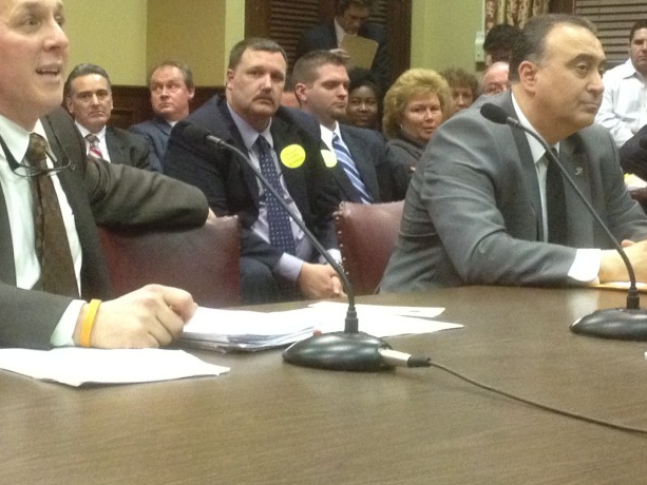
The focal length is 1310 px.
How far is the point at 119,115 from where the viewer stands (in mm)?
6914

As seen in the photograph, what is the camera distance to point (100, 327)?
165 cm

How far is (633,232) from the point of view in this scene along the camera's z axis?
2.98 m

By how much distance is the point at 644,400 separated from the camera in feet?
4.73

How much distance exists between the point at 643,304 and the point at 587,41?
79 cm

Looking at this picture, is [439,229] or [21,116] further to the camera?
[439,229]

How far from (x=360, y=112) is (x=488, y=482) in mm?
5159

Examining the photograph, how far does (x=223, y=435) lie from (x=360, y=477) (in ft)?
0.60

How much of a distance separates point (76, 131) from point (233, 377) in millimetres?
970

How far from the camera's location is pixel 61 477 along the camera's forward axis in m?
1.06

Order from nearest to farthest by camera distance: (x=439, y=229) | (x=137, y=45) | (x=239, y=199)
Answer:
(x=439, y=229) → (x=239, y=199) → (x=137, y=45)

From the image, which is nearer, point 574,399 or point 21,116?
point 574,399

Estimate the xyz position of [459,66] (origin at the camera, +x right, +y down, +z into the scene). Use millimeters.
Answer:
(803, -1036, 7714)

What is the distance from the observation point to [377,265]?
9.18 ft

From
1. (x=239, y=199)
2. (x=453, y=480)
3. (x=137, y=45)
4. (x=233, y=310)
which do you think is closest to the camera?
(x=453, y=480)

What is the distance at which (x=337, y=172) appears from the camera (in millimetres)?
4367

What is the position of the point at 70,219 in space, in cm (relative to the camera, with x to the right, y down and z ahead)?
(-42, -4, 217)

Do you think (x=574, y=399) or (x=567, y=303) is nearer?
(x=574, y=399)

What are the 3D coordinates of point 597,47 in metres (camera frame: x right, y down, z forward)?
(0.60, -0.43, 2.87)

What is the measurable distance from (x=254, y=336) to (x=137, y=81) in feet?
18.6

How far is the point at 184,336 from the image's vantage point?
1.74 metres

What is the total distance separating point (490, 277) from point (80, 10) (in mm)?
4862

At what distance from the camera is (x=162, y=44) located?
7098mm
